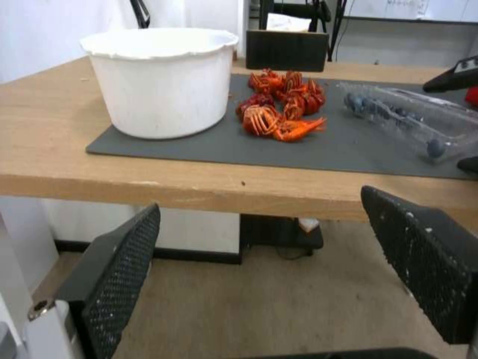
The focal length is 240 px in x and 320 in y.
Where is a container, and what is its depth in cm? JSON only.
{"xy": [163, 78], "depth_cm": 30.5}
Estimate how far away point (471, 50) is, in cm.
267.8
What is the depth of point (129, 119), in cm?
34.3
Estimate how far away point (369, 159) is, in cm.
32.7
